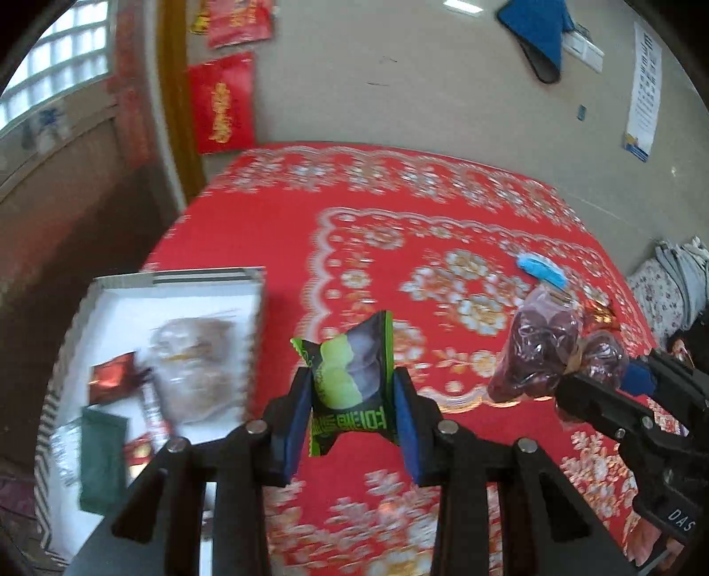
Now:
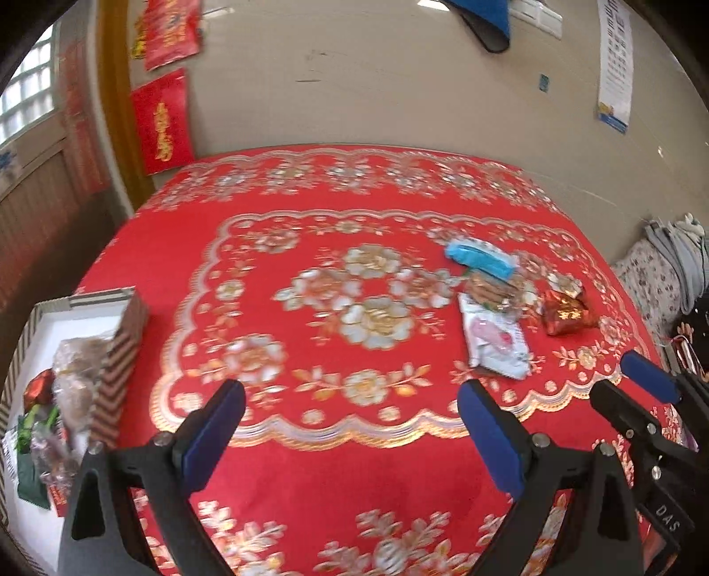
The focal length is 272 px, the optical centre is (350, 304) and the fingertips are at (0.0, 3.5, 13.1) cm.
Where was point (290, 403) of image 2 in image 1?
[436, 376]
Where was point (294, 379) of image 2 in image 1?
[435, 357]
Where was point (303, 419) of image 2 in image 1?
[447, 388]
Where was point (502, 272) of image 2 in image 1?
[559, 283]
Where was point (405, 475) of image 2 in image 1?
[518, 426]
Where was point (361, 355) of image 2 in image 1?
[477, 339]
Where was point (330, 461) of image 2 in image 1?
[470, 420]
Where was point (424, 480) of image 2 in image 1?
[531, 429]
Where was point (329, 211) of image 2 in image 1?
[419, 215]
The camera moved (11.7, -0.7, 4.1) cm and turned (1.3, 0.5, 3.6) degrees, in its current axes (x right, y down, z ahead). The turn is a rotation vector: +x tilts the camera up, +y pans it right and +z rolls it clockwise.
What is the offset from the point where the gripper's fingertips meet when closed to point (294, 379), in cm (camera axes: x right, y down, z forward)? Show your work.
In image 1: (435, 357)
Lens distortion: small
Corrected for the turn = (435, 357) rotated by (-1.3, -0.5, -3.6) degrees = (436, 358)
Disparity in x = 436 - 294 = 142 px
Pixels from centre = 436 - 350 = 86 px
Depth = (focal length * move right - pixels from centre * move ahead) / disparity = (272 * 11.7 - 86 * 4.1) / 142 = (3182.4 - 352.6) / 142 = 2829.8 / 142 = 19.9 cm
Right of the camera ~ -4.3 cm
Down from the camera ~ 5.7 cm
Offset = (right, down, depth) - fingertips = (-4.3, 5.7, 19.9) - (0.0, 3.5, 13.1) = (-4.3, 2.2, 6.8) cm
Is that point where the fingertips would close? no
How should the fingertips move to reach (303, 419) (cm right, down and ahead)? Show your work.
In image 1: (447, 388)
Lens distortion: too large to triangulate
Estimated depth ~ 17.1 cm
Right of the camera ~ -3.2 cm
Down from the camera ~ 7.8 cm
Offset = (right, down, depth) - fingertips = (-3.2, 7.8, 17.1) - (0.0, 3.5, 13.1) = (-3.2, 4.3, 4.0) cm
Is that point where the fingertips would close? no
